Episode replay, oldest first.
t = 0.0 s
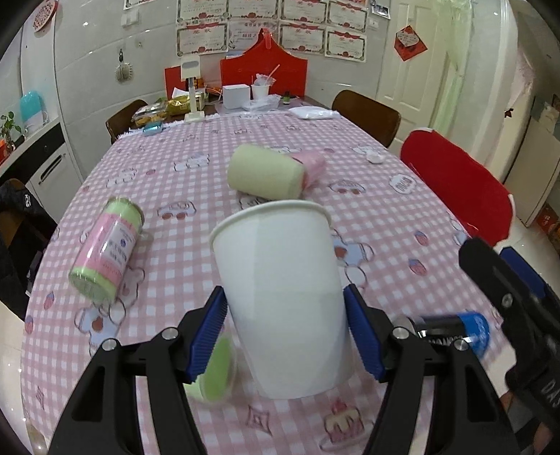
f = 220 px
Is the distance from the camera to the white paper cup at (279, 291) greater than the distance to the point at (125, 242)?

nope

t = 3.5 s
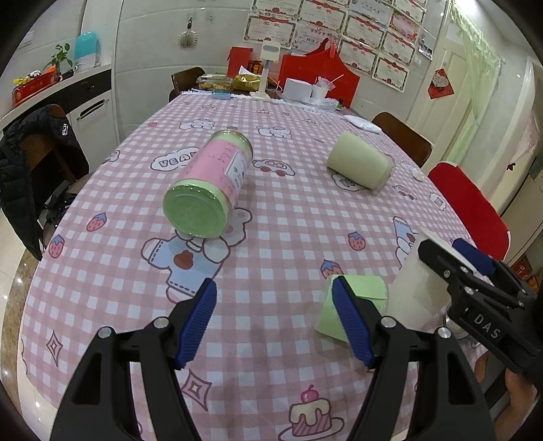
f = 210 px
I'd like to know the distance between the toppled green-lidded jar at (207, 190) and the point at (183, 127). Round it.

about 31 centimeters

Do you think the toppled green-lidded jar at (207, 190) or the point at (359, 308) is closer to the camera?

the point at (359, 308)

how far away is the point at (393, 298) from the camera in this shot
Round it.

about 15 centimeters

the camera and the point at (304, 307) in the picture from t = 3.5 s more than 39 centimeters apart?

nope

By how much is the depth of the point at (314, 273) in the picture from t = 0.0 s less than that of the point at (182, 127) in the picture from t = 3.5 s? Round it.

28 centimeters

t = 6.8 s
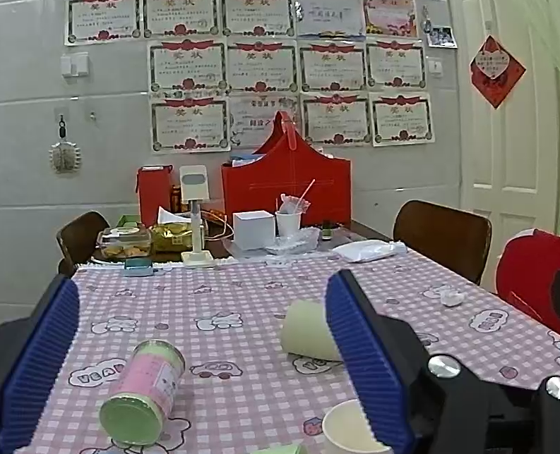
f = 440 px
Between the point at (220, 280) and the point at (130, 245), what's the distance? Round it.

about 31 centimeters

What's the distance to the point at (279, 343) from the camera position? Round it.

about 64 centimeters

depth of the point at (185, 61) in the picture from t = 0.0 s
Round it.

about 52 centimeters

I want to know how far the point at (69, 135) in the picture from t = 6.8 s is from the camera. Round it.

about 136 centimeters

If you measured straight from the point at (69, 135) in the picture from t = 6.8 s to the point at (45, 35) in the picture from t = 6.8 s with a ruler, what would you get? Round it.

about 38 centimeters

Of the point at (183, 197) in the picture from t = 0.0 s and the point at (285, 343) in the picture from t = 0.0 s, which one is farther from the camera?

the point at (183, 197) in the picture from t = 0.0 s

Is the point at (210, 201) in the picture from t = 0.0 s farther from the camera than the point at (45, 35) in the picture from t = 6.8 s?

nope

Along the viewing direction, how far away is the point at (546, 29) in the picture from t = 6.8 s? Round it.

about 167 centimeters

